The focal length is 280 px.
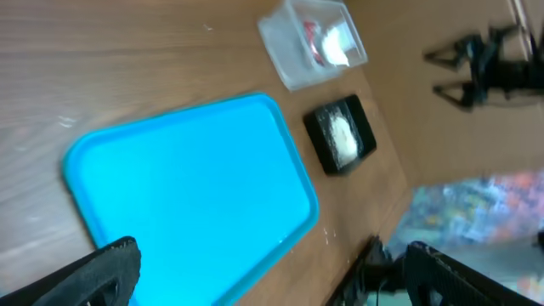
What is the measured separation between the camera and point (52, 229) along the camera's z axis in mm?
307

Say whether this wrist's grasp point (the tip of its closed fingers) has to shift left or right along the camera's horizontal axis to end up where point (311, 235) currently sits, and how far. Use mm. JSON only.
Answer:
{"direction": "right", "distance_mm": 86}

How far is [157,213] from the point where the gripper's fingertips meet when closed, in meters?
0.34

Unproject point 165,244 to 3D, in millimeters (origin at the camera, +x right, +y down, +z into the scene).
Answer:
(-151, 127, 385)

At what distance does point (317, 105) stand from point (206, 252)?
19.36 inches

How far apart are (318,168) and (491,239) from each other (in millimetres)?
790

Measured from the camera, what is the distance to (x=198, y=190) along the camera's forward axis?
0.44 metres

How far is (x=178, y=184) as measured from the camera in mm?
422

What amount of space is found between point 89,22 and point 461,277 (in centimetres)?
50.3

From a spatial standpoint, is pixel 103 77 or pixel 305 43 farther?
pixel 305 43

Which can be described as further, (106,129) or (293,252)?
(293,252)

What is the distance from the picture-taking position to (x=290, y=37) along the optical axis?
629 mm

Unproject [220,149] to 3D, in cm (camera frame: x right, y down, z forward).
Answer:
(-9.3, -0.8, 49.4)

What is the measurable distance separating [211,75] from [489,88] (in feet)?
1.62

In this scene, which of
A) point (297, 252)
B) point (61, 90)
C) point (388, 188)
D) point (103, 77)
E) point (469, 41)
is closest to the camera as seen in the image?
point (61, 90)

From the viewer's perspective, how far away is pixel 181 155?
43.8cm

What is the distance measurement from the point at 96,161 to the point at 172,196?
0.367 feet

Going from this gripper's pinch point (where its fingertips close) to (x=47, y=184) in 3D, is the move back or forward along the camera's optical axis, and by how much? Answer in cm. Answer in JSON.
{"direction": "forward", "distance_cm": 21.9}

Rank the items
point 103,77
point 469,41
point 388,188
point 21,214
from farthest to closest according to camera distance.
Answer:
point 388,188, point 469,41, point 103,77, point 21,214

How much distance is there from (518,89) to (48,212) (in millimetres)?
685

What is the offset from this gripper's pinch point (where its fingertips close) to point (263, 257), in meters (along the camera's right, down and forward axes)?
(-0.016, 0.153, 0.400)

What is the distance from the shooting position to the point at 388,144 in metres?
1.02

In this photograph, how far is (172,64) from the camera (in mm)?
473

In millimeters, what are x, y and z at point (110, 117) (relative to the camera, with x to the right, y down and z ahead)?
(-226, -50, 380)

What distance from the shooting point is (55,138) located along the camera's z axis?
1.089 ft

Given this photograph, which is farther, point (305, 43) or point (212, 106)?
point (305, 43)

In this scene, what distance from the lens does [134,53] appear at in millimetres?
430
